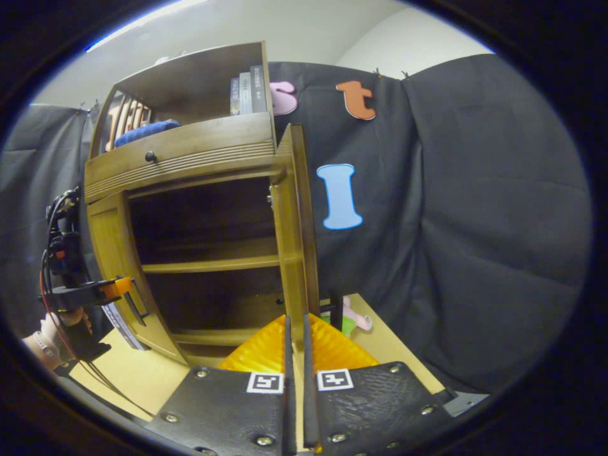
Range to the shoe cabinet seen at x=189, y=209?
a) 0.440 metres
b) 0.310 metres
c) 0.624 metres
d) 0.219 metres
c)
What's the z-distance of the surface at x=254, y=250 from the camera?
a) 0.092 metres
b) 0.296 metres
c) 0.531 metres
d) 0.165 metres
c)
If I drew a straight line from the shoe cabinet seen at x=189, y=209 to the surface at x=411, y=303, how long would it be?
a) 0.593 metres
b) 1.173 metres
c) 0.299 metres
b)
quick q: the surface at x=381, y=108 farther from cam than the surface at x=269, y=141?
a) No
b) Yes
b)
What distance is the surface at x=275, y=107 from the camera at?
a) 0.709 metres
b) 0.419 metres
a)
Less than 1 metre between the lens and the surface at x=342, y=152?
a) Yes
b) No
a)
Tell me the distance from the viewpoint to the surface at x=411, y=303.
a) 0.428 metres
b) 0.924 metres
b)
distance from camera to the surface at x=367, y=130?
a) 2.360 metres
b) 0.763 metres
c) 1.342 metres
b)
